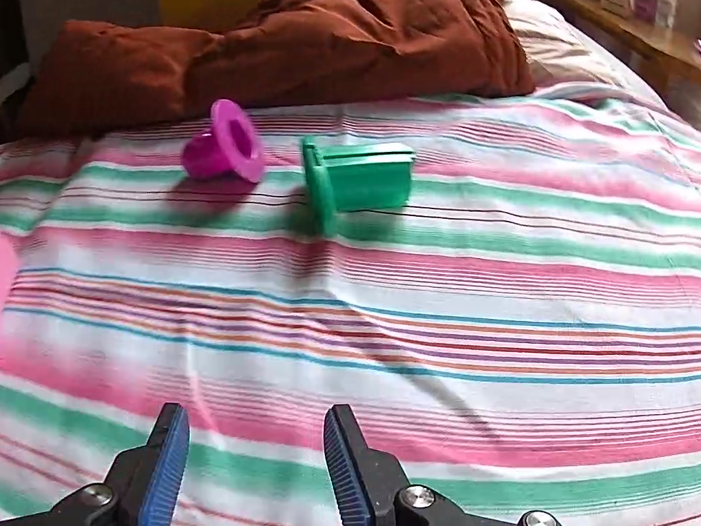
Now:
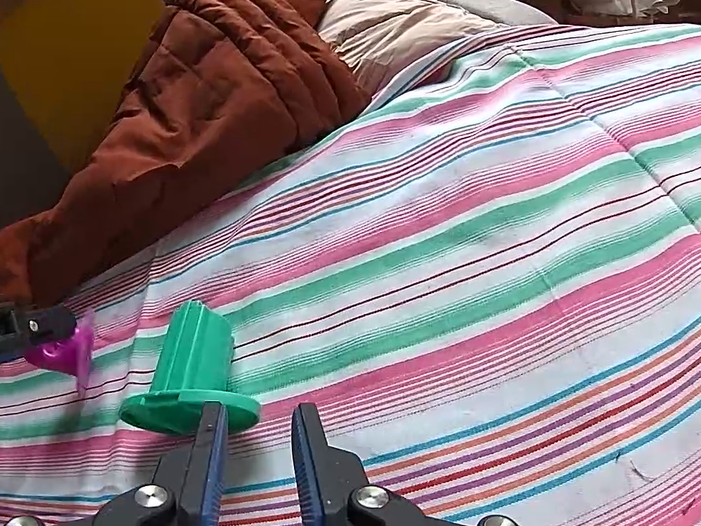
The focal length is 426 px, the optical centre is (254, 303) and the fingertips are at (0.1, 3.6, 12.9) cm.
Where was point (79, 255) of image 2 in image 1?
[260, 81]
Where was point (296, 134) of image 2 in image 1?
[485, 83]
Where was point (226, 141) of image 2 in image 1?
[442, 56]
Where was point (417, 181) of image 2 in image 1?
[589, 164]
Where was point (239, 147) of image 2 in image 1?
[445, 67]
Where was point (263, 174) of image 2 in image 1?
[453, 98]
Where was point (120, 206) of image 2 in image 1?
[330, 56]
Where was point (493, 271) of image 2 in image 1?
[638, 241]
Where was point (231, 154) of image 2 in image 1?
[437, 68]
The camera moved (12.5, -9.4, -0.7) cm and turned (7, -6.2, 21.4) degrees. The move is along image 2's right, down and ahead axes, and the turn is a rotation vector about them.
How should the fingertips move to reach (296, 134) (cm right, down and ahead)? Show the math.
In image 1: (485, 83)
Lens distortion: too large to triangulate
Estimated depth ≈ 31.1 cm
Right of the camera ≈ 3.3 cm
Down from the camera ≈ -13.1 cm
Offset = (right, down, depth) − fingertips = (3.3, -13.1, 31.1) − (0.1, 3.6, 12.9) = (3.2, -16.7, 18.2) cm
Between the fingers? no
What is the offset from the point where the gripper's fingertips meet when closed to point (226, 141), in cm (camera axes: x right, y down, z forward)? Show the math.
In image 1: (442, 56)
Lens distortion: too large to triangulate
Estimated depth ≈ 30.0 cm
Right of the camera ≈ -2.1 cm
Down from the camera ≈ -12.0 cm
Offset = (right, down, depth) − fingertips = (-2.1, -12.0, 30.0) − (0.1, 3.6, 12.9) = (-2.2, -15.6, 17.1) cm
Between the fingers? no
